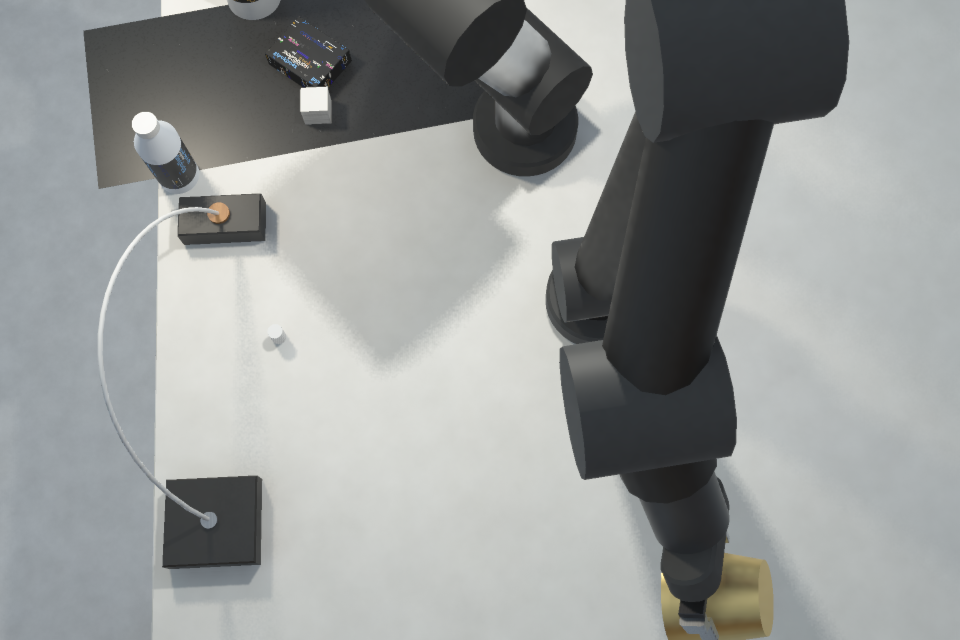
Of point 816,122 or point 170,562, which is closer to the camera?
point 170,562

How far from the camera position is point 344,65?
4.704ft

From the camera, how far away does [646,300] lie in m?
0.677

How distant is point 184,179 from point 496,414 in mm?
508

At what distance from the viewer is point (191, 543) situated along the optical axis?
1219 mm

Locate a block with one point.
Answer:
(316, 105)

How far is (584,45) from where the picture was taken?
1.447 meters

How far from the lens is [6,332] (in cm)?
222.9

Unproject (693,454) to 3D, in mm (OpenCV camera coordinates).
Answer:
(148, 93, 725)

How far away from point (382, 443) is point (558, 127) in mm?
468

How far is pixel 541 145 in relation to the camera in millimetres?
1363

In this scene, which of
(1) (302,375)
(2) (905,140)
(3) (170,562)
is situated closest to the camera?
(3) (170,562)

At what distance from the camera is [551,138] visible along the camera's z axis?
1366 mm

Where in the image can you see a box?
[308,55]

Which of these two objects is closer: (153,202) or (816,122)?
(816,122)

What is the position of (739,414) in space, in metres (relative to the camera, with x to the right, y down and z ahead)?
(0.319, 0.116, 1.286)

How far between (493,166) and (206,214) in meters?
0.377

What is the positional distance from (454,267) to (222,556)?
454 millimetres

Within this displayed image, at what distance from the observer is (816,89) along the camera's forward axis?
595mm
